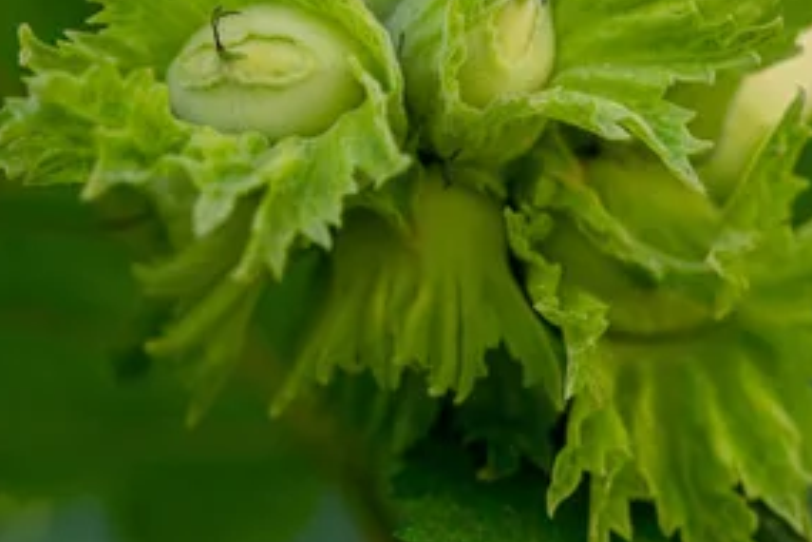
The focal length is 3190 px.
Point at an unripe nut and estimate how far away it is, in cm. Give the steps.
Position in the image: (263, 75)
Edges: (166, 75), (354, 75)
Apparent span = 354 − 166 = 188 px
Real span ≈ 1.5 cm
Distance from the camera = focal length × real span / apparent span = 3190 × 1.5 / 188 = 25.5 cm
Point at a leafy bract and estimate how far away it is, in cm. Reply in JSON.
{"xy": [702, 349], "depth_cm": 26.8}
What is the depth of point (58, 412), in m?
0.372
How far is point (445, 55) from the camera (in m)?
0.247
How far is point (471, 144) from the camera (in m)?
0.253
